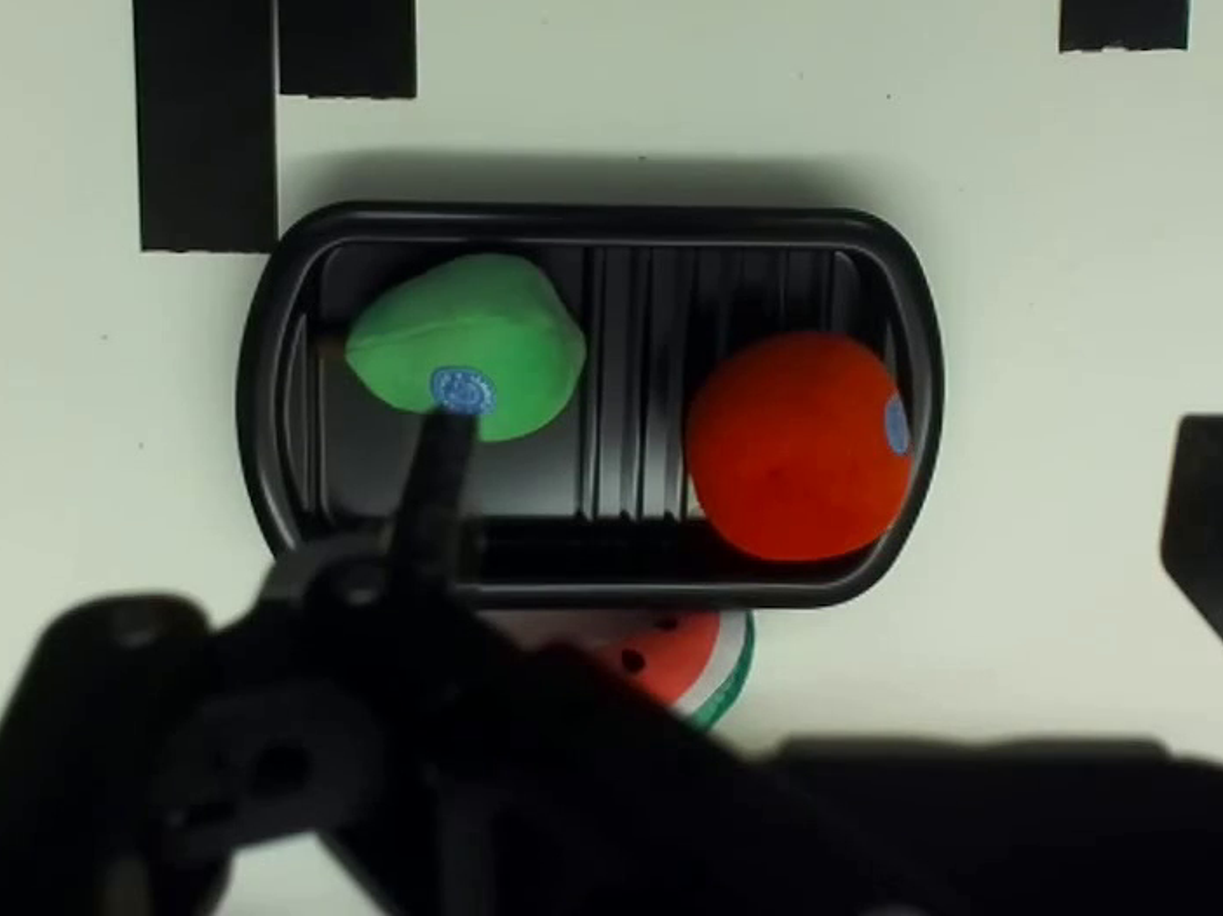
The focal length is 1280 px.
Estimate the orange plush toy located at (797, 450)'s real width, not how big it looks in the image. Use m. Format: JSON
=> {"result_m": 0.075}
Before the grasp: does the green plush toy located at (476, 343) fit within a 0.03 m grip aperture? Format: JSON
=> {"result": false}
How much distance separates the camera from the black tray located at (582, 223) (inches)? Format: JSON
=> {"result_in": 17.9}
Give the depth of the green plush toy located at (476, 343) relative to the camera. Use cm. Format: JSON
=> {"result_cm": 42.5}
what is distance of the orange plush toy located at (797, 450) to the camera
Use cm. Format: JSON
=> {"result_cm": 42.2}
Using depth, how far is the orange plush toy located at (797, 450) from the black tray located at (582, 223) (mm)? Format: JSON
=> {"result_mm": 109}
